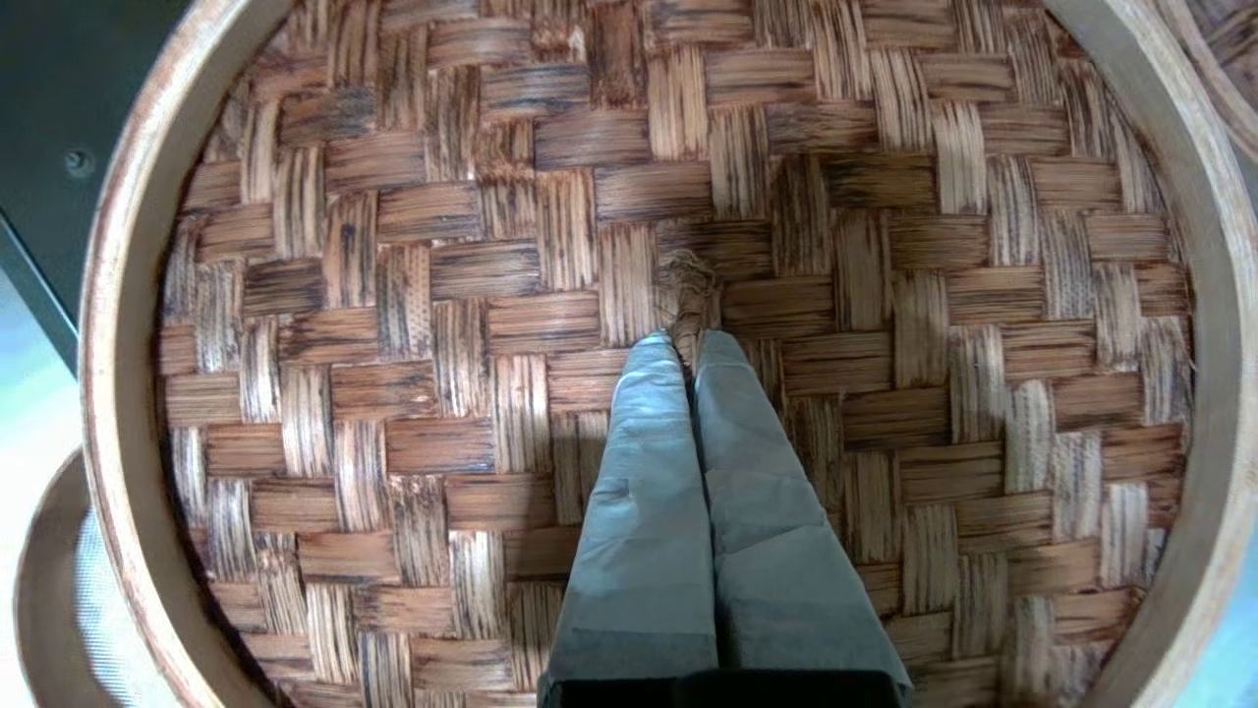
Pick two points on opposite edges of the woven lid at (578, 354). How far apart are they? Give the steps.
Physical size ≈ 24.4 cm
Endpoints: (158, 354), (1190, 354)
Size in the image = 1190 - 158 = 1032 px
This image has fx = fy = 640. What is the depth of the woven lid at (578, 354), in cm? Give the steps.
Distance from the camera = focal length × physical size / size in the image = 640 × 24.4 / 1032 = 15.1 cm
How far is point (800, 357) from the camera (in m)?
0.146
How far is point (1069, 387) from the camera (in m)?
0.146
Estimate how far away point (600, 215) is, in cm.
14.5
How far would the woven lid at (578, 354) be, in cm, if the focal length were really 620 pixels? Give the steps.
Distance from the camera = focal length × physical size / size in the image = 620 × 24.4 / 1032 = 14.7 cm
